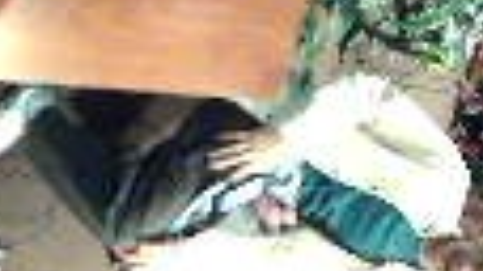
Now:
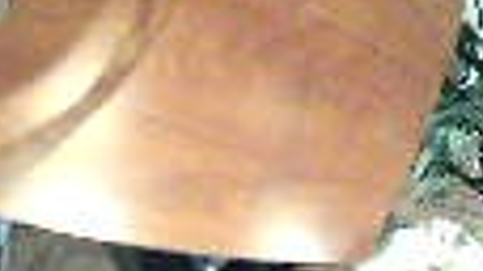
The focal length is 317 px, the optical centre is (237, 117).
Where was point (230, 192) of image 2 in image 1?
[94, 4]
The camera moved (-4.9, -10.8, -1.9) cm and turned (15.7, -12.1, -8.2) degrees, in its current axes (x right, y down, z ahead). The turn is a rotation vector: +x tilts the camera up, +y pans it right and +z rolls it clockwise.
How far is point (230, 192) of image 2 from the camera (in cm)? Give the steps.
Same point in image 1: (94, 4)
Lens distortion: too large to triangulate
Depth ≈ 30.3 cm
